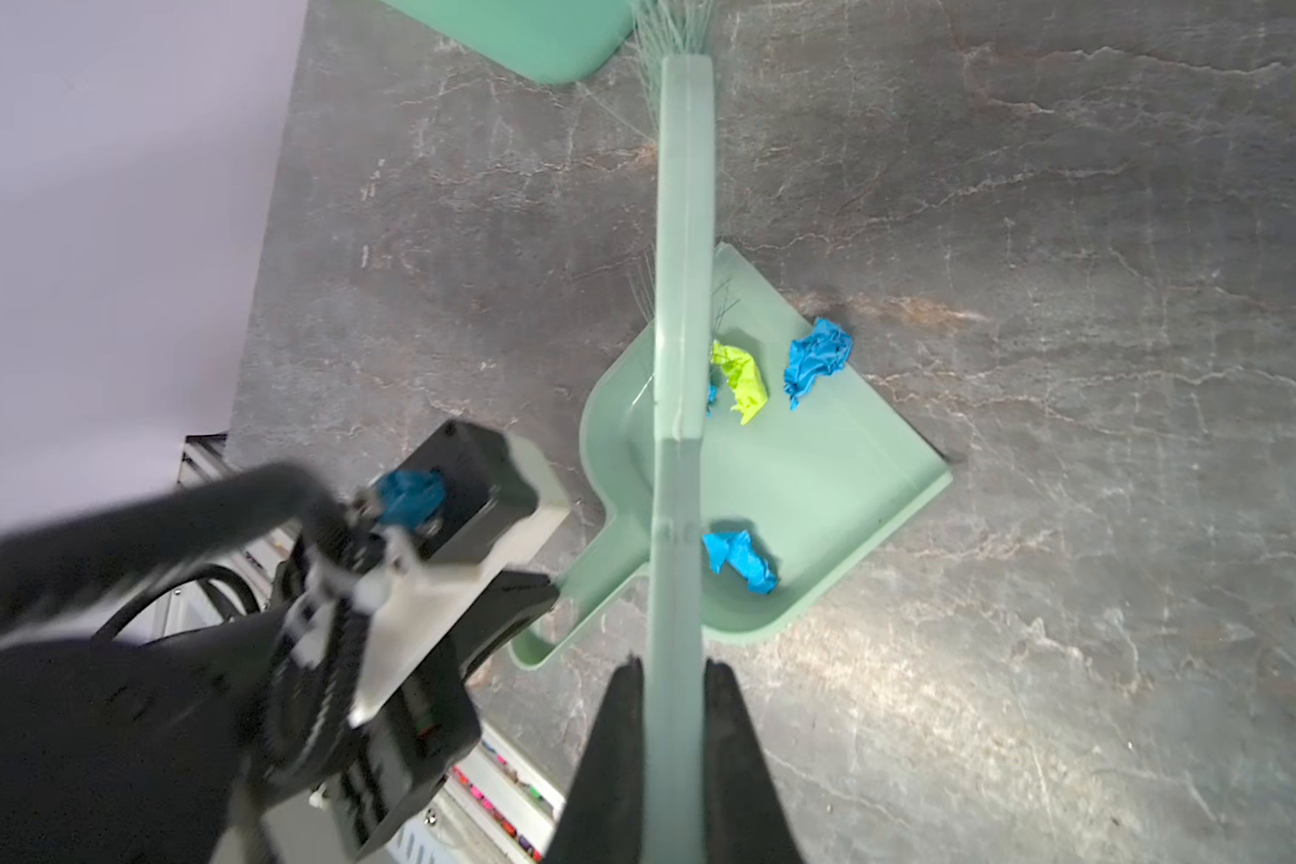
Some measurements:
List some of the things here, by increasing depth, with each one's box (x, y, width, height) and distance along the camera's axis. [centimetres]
- blue crumpled paper: [374, 471, 71, 60]; 16.3 cm
- blue crumpled paper: [783, 318, 70, 92]; 26.9 cm
- blue crumpled paper: [704, 531, 74, 63]; 28.7 cm
- yellow crumpled paper: [712, 341, 56, 84]; 29.0 cm

